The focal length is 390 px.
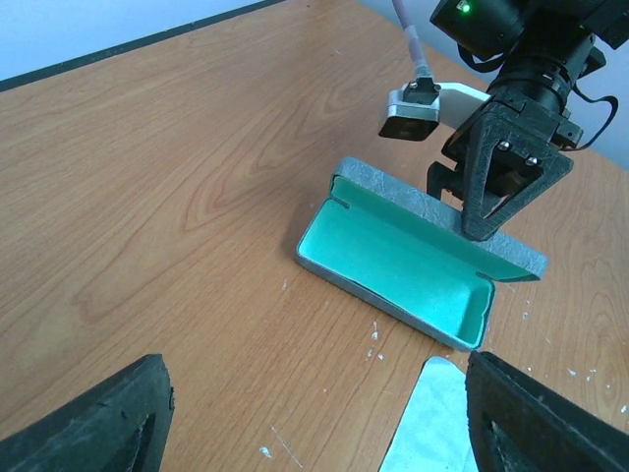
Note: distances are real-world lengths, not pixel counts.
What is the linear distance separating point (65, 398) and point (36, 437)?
0.187 meters

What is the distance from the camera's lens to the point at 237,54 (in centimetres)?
46.4

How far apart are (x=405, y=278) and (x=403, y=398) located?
94 millimetres

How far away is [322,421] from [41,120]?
1.051 ft

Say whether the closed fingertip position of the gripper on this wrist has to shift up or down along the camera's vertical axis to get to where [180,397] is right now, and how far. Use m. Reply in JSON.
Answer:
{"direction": "down", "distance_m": 0.061}

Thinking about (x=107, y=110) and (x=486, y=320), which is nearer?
(x=486, y=320)

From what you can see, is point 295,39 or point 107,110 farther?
point 295,39

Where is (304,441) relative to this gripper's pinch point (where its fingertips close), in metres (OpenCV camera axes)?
(-0.006, 0.091, 0.141)

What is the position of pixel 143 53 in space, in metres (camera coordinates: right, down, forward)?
(-0.178, -0.195, 0.406)

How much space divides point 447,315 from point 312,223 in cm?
13.3

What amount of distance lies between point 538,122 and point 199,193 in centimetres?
25.9

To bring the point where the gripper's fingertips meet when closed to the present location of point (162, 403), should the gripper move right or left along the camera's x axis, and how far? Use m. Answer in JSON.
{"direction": "left", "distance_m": 0.037}

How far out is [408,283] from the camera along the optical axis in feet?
1.045

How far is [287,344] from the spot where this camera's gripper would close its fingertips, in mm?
180

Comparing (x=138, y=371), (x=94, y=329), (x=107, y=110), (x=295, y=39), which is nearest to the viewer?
(x=138, y=371)

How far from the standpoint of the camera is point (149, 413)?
0.279ft

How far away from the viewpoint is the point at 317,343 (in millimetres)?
277

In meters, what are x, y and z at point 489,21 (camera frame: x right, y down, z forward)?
(0.132, -0.160, 0.282)

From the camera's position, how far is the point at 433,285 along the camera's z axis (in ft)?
1.051

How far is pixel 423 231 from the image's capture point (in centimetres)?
29.8

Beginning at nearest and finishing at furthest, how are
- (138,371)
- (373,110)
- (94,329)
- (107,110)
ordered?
1. (138,371)
2. (94,329)
3. (107,110)
4. (373,110)

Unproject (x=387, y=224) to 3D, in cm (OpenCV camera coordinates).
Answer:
(6.3, -1.0, 32.0)

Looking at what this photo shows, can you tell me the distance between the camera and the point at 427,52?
0.658 meters

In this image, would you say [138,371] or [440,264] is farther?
[440,264]

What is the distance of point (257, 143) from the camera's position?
382mm

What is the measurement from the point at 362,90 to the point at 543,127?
293 mm

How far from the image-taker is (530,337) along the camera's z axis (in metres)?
0.347
